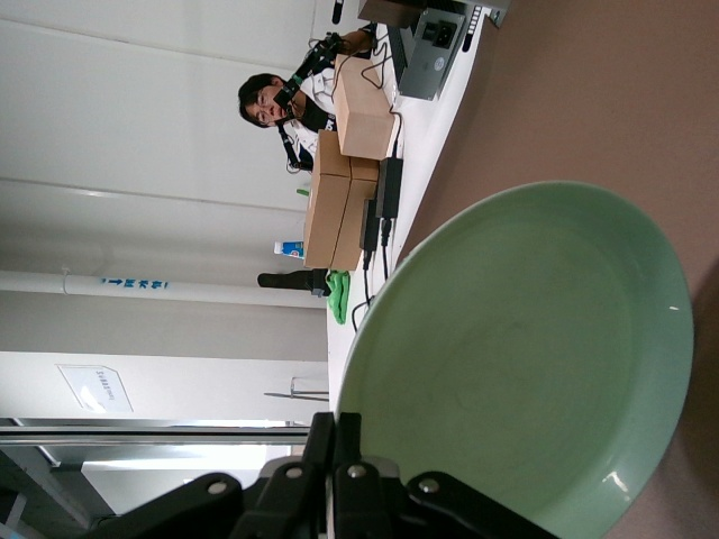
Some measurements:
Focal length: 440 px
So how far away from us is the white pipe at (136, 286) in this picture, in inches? 103.9 inches
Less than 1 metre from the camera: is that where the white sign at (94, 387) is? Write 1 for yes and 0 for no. 0
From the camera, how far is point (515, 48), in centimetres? 40.2 centimetres
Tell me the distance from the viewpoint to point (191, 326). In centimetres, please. 268.0 centimetres
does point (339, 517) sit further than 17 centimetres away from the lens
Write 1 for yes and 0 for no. 0
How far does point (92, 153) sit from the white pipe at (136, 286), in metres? 0.810 metres
